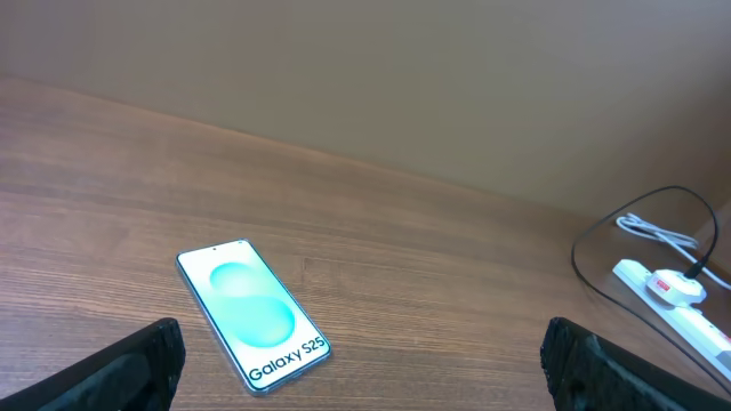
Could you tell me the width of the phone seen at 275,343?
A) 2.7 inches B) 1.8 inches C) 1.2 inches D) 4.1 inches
A
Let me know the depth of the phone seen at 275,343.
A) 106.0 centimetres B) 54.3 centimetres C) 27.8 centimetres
C
